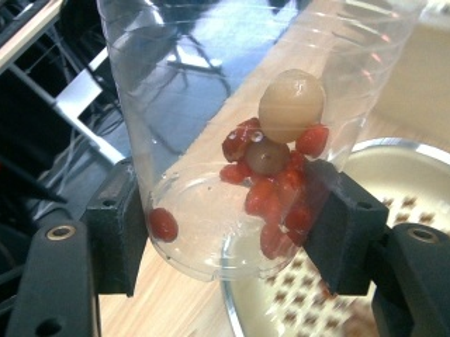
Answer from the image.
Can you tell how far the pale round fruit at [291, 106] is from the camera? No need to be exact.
6 centimeters

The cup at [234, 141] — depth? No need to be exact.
7 centimeters

